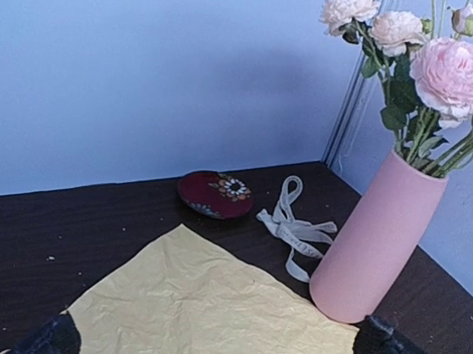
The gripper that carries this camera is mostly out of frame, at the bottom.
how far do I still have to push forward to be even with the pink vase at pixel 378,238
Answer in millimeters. 260 millimeters
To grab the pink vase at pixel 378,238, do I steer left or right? right
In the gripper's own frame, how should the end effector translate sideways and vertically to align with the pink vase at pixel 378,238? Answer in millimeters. 209 millimeters to the right and 165 millimeters down
